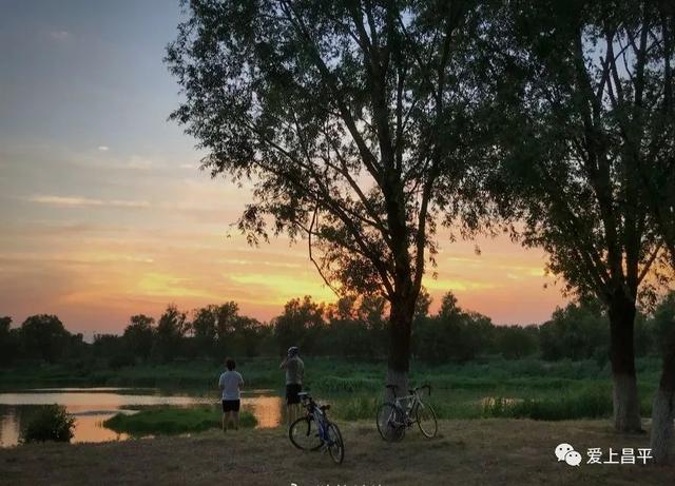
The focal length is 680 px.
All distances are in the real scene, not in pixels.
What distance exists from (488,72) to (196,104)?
596 centimetres

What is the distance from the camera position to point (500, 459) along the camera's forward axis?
454 inches

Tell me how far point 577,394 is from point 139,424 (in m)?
15.2

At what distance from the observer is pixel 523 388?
42.6m

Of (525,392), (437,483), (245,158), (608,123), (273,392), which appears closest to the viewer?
(437,483)

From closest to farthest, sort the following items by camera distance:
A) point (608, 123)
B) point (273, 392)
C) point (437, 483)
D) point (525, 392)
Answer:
point (437, 483), point (608, 123), point (525, 392), point (273, 392)

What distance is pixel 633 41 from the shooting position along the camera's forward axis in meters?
13.7

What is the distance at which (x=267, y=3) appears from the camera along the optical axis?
13.7 metres

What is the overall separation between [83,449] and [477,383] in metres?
41.2

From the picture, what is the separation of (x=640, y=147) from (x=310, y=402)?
717 centimetres

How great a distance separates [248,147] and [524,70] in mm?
5709

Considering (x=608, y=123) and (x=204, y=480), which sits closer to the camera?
(x=204, y=480)

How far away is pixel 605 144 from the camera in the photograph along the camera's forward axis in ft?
41.8

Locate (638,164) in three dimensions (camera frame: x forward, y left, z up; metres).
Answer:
(11.65, -5.14, 1.33)

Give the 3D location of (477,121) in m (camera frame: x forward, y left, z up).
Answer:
(12.42, -2.54, 2.21)

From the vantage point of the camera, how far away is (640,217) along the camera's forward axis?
1360 cm

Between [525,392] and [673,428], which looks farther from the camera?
[525,392]

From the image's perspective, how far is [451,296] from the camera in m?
79.2

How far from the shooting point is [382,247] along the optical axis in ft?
46.3

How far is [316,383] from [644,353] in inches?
1763

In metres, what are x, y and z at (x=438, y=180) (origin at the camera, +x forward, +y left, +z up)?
(13.99, -2.06, 1.28)

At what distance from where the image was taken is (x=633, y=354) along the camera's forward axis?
14859 mm

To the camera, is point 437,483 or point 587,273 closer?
point 437,483
